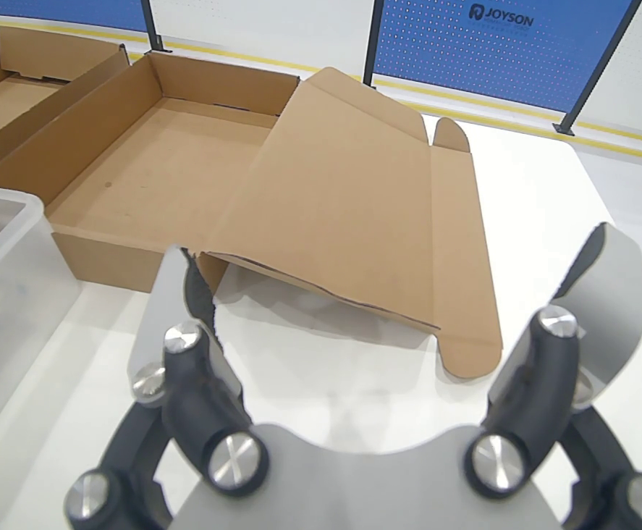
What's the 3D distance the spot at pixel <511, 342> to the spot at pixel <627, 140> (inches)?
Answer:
approx. 111.2 in
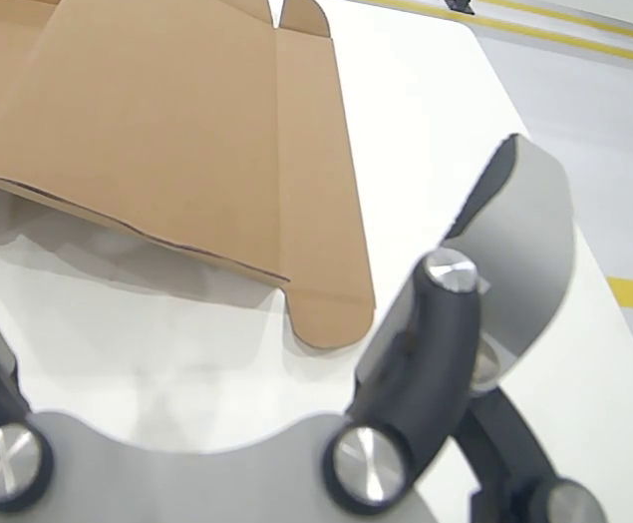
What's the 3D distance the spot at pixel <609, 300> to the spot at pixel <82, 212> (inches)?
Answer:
approx. 15.5 in
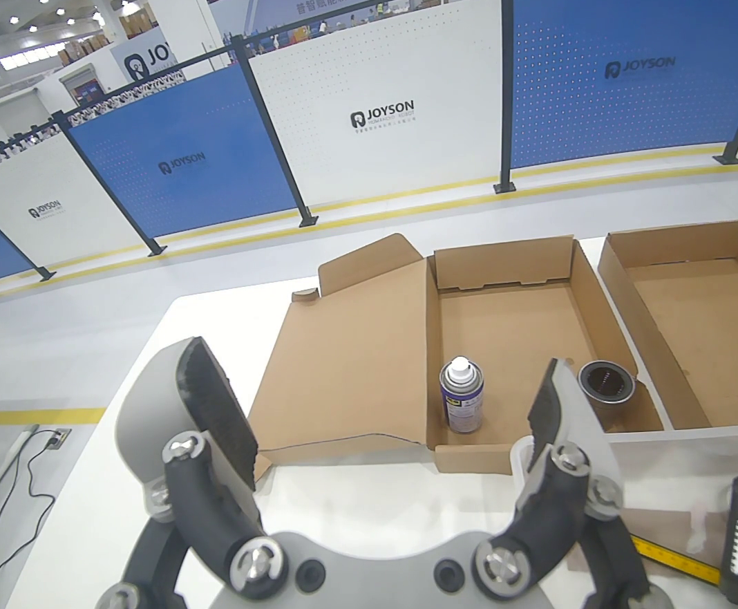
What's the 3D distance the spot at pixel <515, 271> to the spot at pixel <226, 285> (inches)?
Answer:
approx. 82.6 in
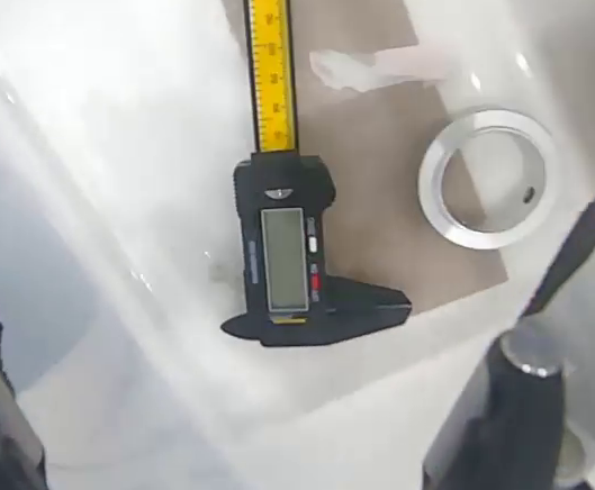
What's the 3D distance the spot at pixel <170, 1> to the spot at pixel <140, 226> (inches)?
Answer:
approx. 3.4 in
